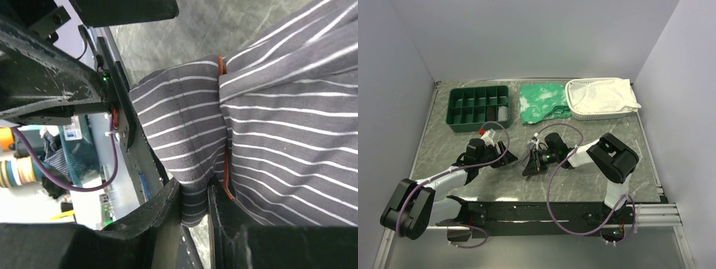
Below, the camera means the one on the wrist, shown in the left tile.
Along the gripper's pointing direction, how far is the fingertip plane from the orange-red tag near (220, 66)? No need to be exact.
about 27 mm
Is the orange-red tag near (220, 66) located on the left relative to the gripper in this image?
nope
Should you shift left or right to be lined up with the underwear near (300, 145)?
right
